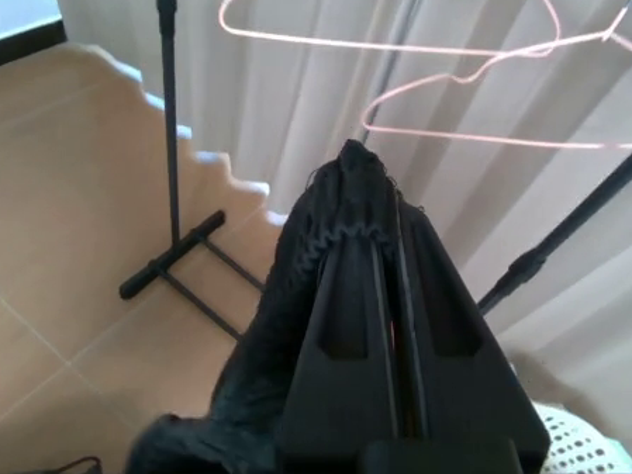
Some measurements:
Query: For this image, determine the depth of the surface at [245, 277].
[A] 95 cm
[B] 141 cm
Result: B
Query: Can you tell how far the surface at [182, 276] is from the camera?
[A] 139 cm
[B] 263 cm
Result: A
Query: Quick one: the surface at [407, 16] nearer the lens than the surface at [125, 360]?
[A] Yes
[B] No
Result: A
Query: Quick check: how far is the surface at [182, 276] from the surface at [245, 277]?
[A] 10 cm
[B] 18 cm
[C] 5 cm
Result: B
